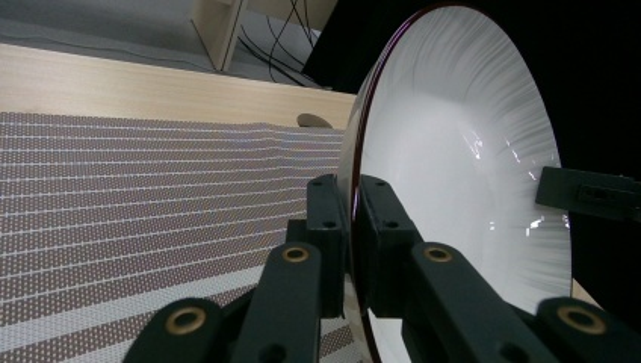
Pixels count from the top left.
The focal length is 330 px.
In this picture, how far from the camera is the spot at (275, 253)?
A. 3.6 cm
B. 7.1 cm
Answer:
B
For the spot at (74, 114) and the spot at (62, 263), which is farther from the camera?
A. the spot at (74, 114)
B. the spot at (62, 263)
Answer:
A
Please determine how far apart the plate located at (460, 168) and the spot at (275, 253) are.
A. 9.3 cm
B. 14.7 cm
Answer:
B
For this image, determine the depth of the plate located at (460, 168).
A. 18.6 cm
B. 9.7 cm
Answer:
A
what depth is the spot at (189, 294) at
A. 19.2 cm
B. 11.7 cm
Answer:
A
